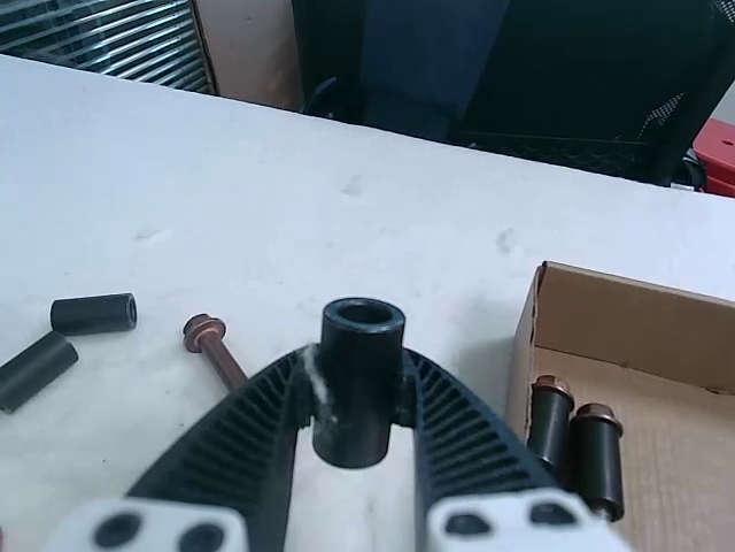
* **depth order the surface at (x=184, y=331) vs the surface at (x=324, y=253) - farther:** the surface at (x=324, y=253)
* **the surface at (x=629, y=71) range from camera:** 675 mm
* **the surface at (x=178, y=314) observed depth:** 282 mm
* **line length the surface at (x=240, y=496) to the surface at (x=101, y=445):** 169 mm
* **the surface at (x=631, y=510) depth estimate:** 217 mm
